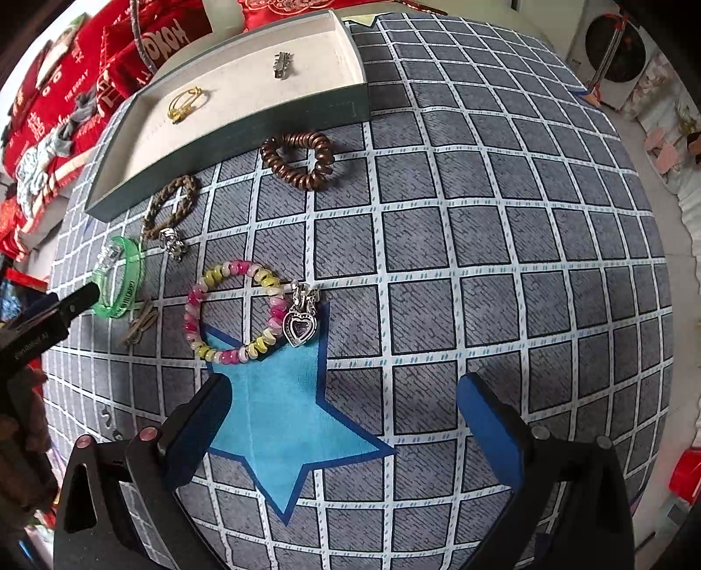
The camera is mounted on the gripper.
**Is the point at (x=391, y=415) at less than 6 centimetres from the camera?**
No

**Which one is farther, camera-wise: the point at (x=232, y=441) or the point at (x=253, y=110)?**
The point at (x=253, y=110)

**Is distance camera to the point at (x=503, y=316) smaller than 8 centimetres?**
No

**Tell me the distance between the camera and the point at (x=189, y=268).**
Approx. 16.6 centimetres

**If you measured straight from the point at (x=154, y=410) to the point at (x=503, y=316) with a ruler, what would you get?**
Approx. 24.0 centimetres

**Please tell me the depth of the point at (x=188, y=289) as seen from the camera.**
Approx. 16.3 centimetres

